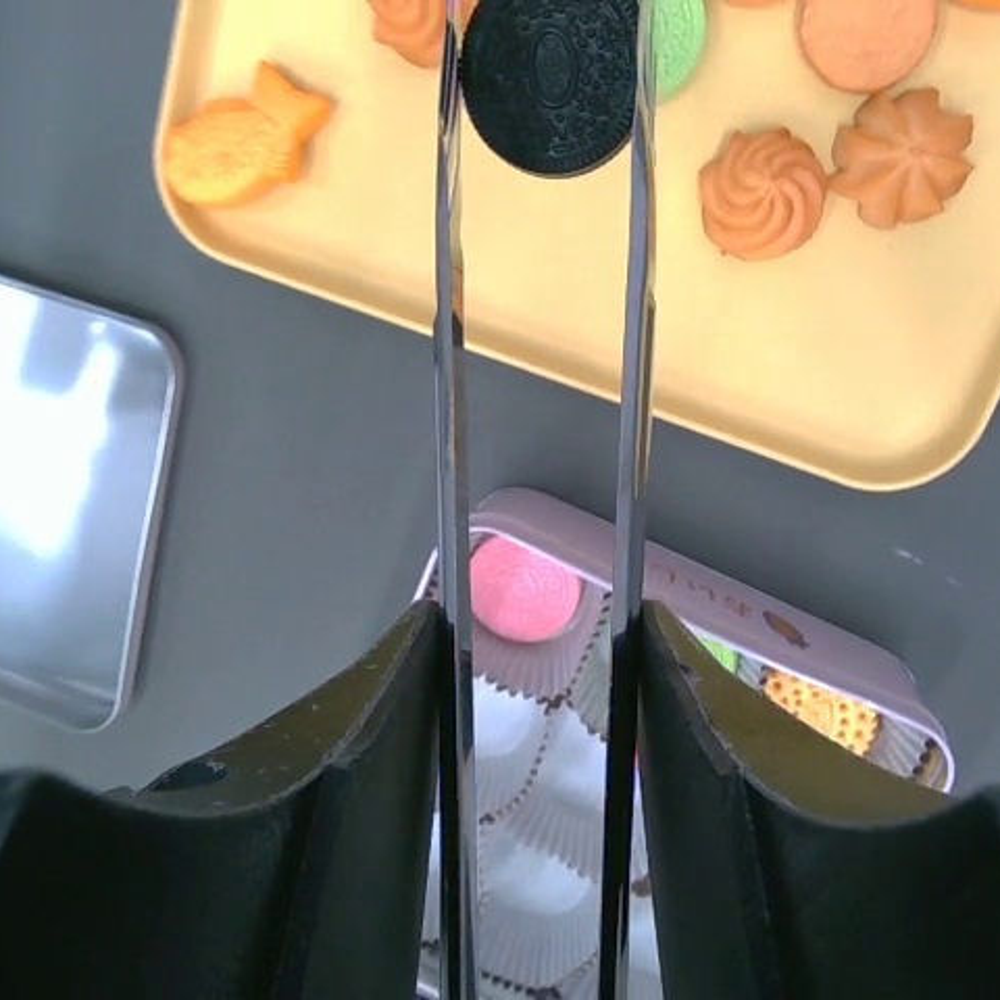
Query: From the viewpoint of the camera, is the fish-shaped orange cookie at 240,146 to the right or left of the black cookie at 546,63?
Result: left
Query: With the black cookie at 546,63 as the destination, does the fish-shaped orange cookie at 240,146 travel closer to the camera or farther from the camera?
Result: closer
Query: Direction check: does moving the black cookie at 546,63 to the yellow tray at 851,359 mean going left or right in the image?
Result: right
